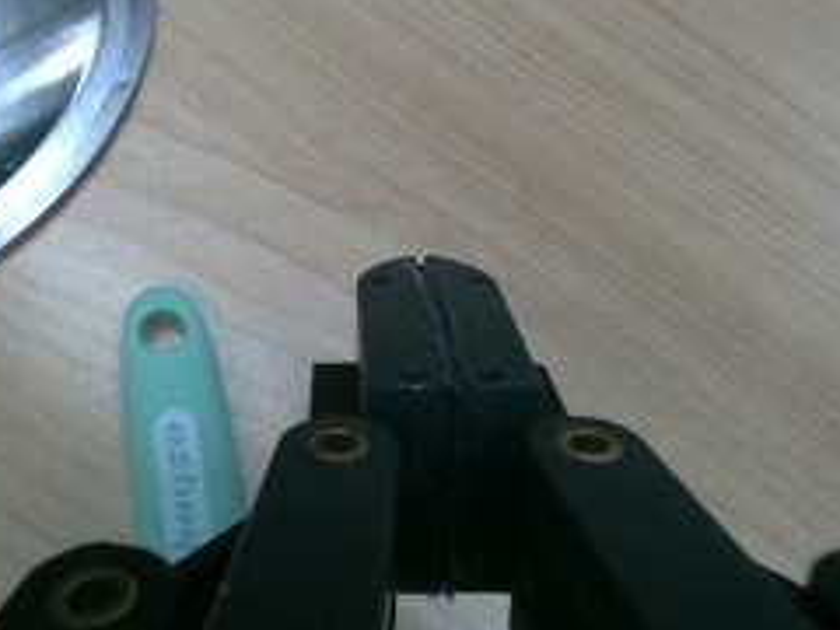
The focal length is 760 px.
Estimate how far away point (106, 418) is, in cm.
12.9
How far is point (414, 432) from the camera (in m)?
0.079
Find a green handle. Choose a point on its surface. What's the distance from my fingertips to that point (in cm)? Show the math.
Where the fingertips would meet: pixel (415, 331), depth ≈ 11.2 cm
Green handle: pixel (180, 421), depth ≈ 12.4 cm
Ahead = object depth − fingertip depth = 12.4 − 11.2 = 1.2 cm
Right of the fingertips ≈ -3.7 cm
Down from the fingertips ≈ 1.6 cm
Total distance = √(ahead² + right² + down²) = √(1.2² + (-3.7)² + 1.6²) = 4.2 cm
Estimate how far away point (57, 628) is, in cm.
5.3
